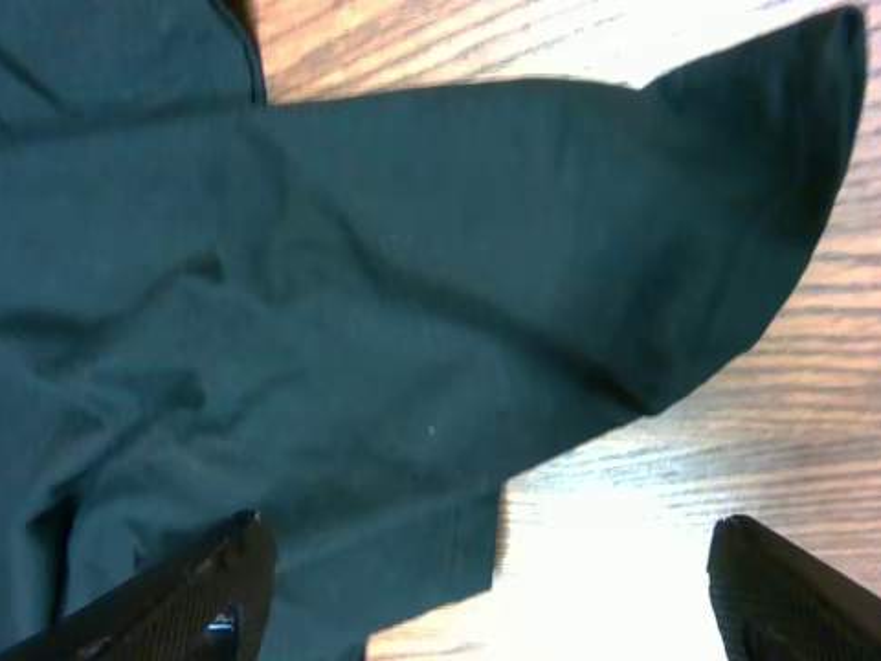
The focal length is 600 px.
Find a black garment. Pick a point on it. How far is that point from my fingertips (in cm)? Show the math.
Where the fingertips would meet: at (489, 546), depth ~ 9.5 cm
Black garment: at (289, 311), depth ~ 25.6 cm
Ahead = object depth - fingertip depth = 25.6 - 9.5 = 16.1 cm
Right of the fingertips ~ -8.7 cm
Down from the fingertips ~ -4.2 cm
Distance = sqrt(ahead**2 + right**2 + down**2) = sqrt(16.1**2 + (-8.7)**2 + (-4.2)**2) = 18.8 cm
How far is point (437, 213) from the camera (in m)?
0.233
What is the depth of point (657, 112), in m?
0.203
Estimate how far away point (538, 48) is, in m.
0.211
